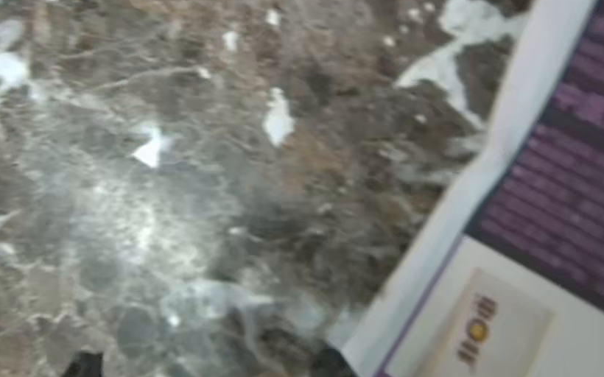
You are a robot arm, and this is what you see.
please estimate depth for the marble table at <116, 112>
0.127 metres

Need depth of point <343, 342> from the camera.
0.126 metres

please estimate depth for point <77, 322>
0.137 metres

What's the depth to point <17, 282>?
0.139 metres

